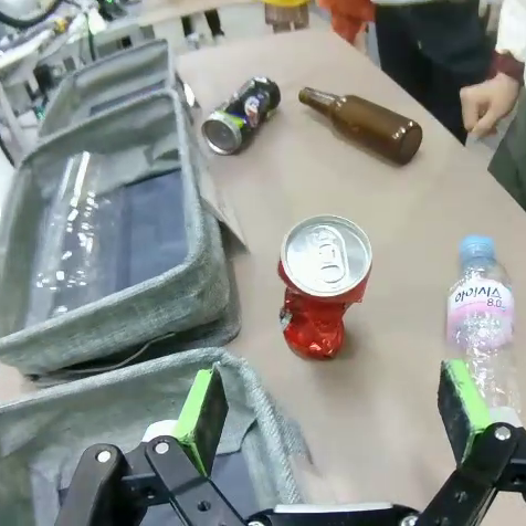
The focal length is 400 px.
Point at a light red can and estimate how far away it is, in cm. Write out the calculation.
Position in the image: (325, 254)
Edge pixels: (282, 278), (363, 295)
Size in pixels = sqrt((363 - 282)**2 + (295 - 278)**2) = 83 px
Physical size ~ 4.7 cm
Distance from the camera = focal length * physical size / size in pixels = 400 * 4.7 / 83 = 22.7 cm
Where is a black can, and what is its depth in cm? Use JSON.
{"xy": [229, 128], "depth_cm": 46.9}
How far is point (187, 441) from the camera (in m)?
0.099
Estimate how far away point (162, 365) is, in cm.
21.8
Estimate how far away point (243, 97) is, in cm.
50.3
